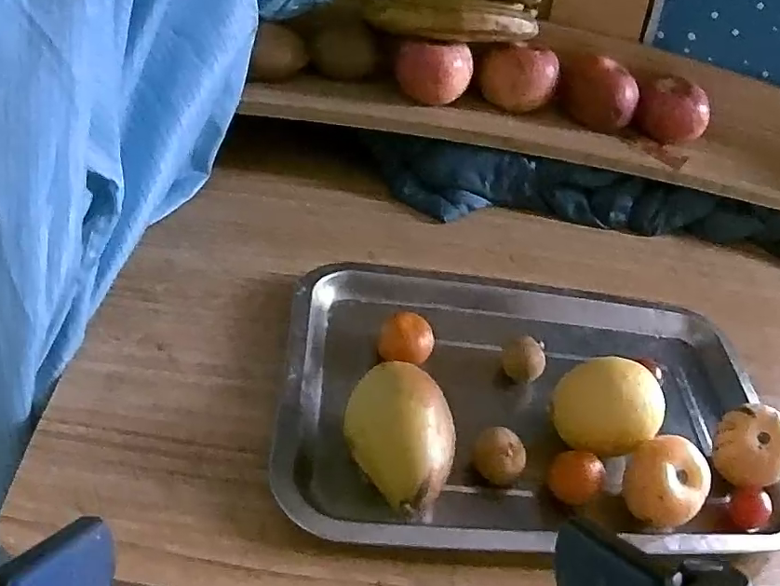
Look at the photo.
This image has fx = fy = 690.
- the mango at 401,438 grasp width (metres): 0.051
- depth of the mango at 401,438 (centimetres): 30.4
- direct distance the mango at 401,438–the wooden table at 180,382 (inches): 5.2
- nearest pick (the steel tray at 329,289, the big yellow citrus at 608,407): big yellow citrus
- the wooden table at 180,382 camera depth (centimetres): 36.8
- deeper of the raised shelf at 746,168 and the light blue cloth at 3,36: raised shelf
